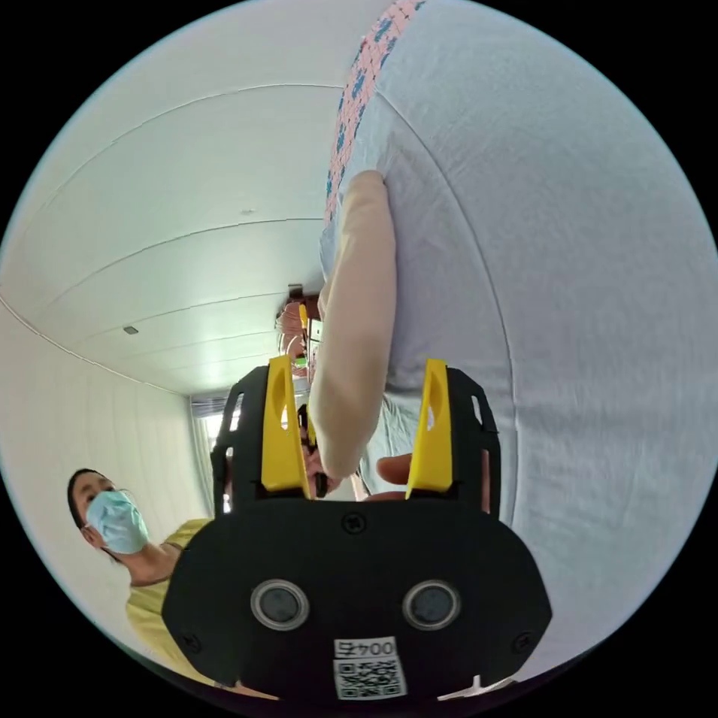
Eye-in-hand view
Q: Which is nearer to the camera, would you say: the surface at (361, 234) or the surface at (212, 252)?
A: the surface at (361, 234)
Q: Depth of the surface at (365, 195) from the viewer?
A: 219 mm
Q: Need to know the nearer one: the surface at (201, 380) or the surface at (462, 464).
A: the surface at (462, 464)
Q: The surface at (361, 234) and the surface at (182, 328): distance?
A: 1597 mm
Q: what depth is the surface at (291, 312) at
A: 1287 mm
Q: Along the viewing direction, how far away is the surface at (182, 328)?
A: 1173 mm
